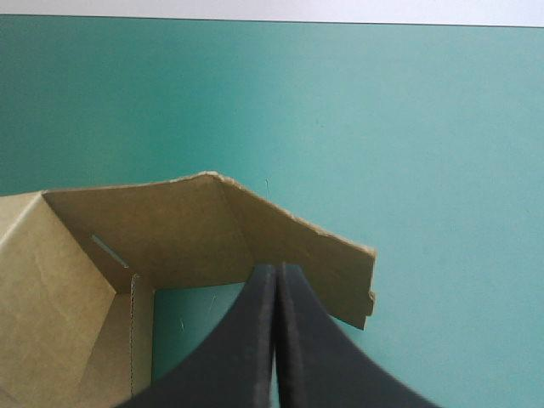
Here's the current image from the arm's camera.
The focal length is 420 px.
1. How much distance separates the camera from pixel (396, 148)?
44.0cm
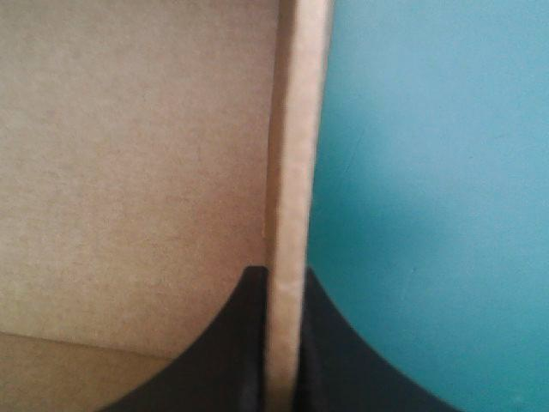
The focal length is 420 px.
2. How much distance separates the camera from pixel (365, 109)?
16.3cm
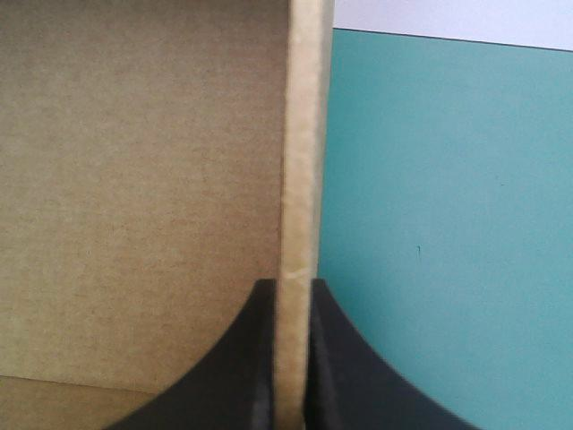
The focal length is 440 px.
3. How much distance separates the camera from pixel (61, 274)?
19.2cm
